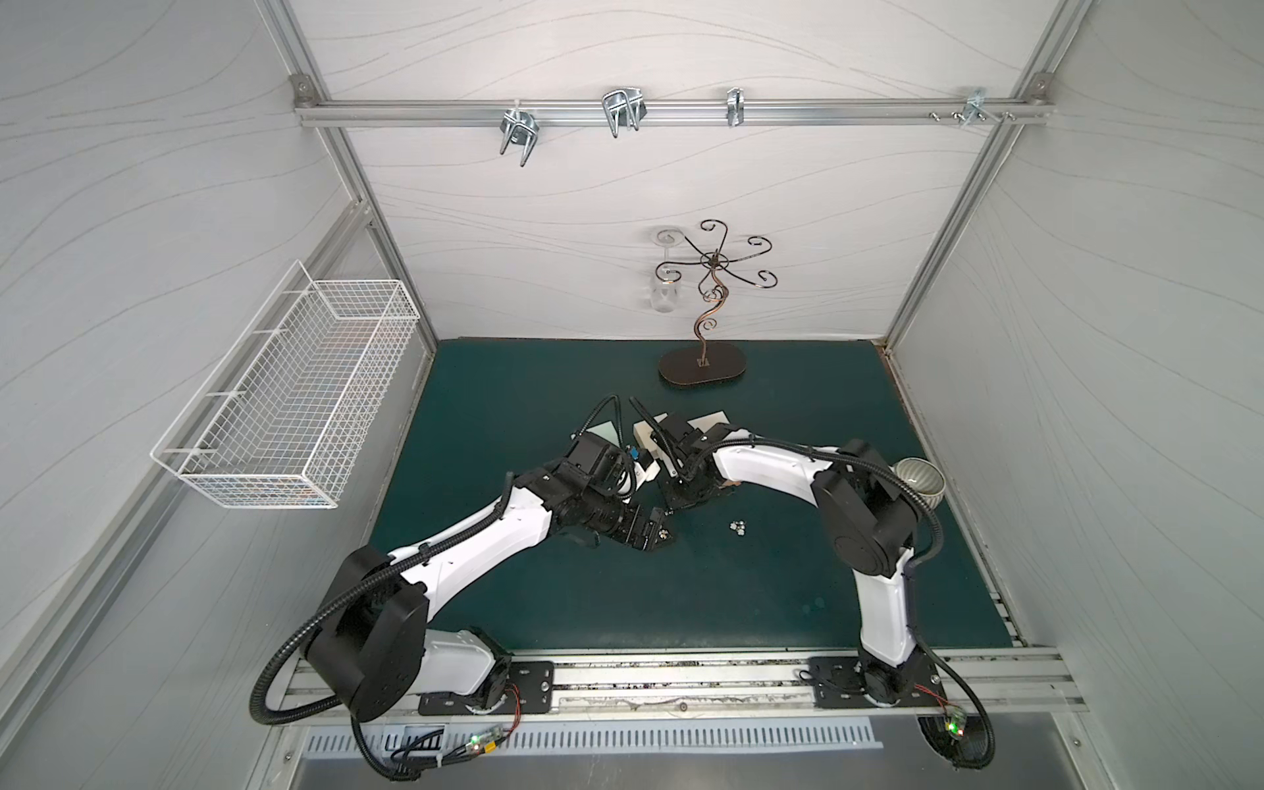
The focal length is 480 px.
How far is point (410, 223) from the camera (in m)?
1.01
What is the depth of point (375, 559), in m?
0.44
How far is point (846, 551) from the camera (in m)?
0.54
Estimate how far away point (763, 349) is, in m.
1.23
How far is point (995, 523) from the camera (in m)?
0.93
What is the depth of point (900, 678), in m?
0.64
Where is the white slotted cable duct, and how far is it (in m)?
(842, 735), 0.717 m
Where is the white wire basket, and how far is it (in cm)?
(341, 363), 76.0 cm
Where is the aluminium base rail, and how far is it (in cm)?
(954, 681), 72.6 cm
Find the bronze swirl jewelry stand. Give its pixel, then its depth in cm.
(716, 279), 98.8 cm
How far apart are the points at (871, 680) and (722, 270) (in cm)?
70.9
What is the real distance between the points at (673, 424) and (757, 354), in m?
0.50
